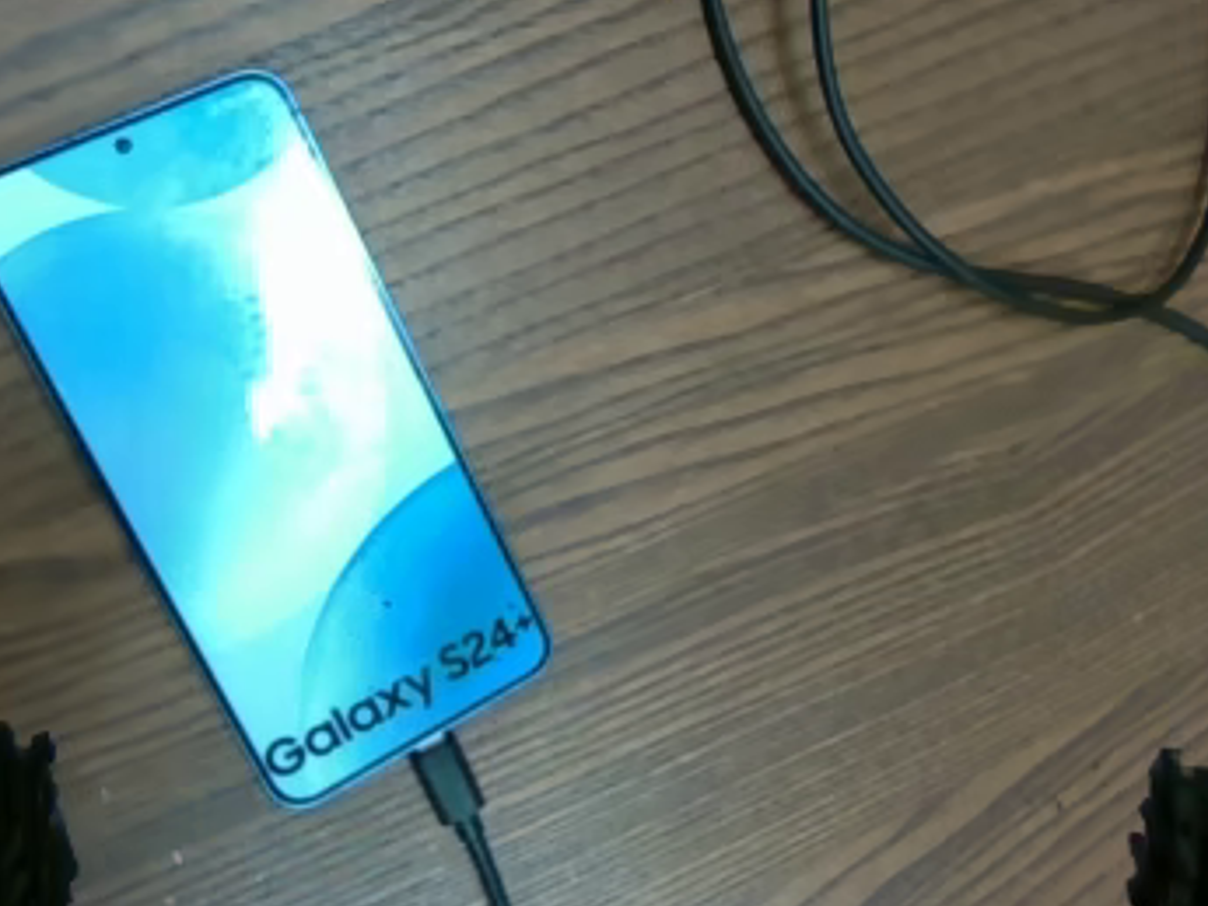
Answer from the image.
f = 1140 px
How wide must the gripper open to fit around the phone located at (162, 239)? 7.4 centimetres
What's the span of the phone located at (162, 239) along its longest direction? 15.6 centimetres
